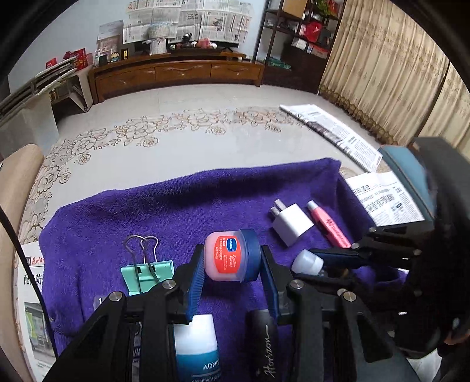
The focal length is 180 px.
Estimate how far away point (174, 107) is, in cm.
118.1
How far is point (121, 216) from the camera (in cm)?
14.4
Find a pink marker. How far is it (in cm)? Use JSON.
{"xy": [322, 219], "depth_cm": 18.0}
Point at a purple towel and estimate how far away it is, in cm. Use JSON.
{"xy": [80, 243], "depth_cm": 12.1}
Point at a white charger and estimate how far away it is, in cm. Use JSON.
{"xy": [291, 222], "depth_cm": 15.3}
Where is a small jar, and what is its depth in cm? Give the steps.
Location: (232, 254)
Endpoints: (204, 255), (260, 255)
Span in pixels = 260 - 204 = 56 px
Physical span ~ 3.3 cm
Distance = focal length * physical span / span in pixels = 180 * 3.3 / 56 = 10.6 cm
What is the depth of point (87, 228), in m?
0.128
